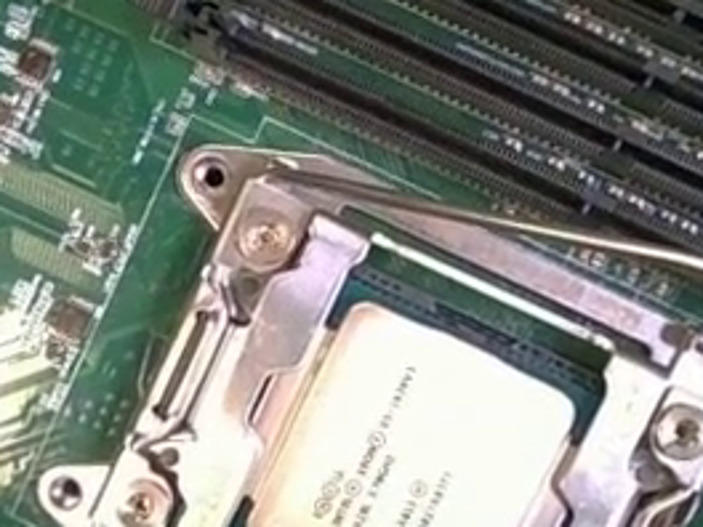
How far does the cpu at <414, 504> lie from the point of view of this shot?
Depth: 0.158 meters.

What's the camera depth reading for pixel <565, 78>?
The depth is 0.167 meters.

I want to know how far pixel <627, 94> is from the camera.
The depth is 0.165 meters.

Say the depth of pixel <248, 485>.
Depth: 0.158 meters.

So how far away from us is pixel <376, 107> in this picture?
Roughly 0.164 meters.

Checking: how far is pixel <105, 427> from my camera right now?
That's 0.164 meters.

